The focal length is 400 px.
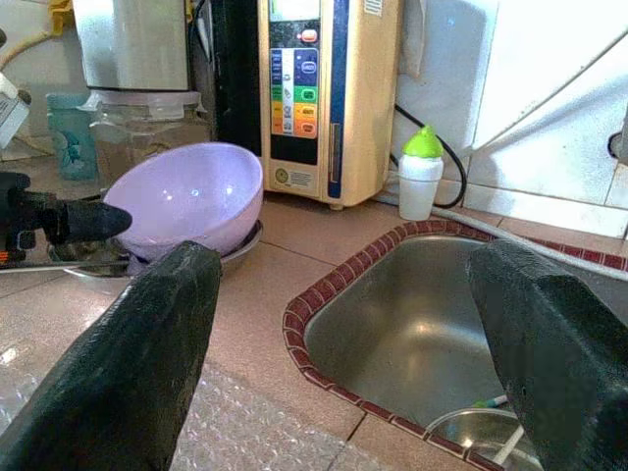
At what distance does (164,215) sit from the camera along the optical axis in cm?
40.0

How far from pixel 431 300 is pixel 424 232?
91 millimetres

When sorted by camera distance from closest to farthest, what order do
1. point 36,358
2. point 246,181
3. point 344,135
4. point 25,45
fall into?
point 36,358, point 246,181, point 344,135, point 25,45

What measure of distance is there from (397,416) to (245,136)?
1.371ft

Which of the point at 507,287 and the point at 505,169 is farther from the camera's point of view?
the point at 505,169

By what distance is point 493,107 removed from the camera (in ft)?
1.697

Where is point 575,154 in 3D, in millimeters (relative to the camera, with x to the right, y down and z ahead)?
(323, -94, 483)

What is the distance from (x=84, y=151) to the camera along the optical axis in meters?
0.642

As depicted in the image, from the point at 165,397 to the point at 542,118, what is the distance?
0.551 metres

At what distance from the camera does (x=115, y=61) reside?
16.58 inches

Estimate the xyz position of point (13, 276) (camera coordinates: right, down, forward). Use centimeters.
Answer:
(-27.1, 4.1, 35.3)

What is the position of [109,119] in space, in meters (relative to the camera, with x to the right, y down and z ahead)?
(-0.235, -0.128, 0.450)

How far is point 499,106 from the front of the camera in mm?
512

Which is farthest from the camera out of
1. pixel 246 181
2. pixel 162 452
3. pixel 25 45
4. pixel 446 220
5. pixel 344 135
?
pixel 25 45

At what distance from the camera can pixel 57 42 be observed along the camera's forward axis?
2.557ft

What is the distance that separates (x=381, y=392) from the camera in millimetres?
433

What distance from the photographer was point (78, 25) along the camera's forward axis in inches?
17.05

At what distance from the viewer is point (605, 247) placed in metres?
0.457

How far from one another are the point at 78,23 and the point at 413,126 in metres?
0.435

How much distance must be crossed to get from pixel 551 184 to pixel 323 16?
35.4cm

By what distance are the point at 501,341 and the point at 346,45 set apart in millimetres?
408

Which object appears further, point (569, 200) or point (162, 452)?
point (569, 200)

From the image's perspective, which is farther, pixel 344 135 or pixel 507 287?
pixel 344 135
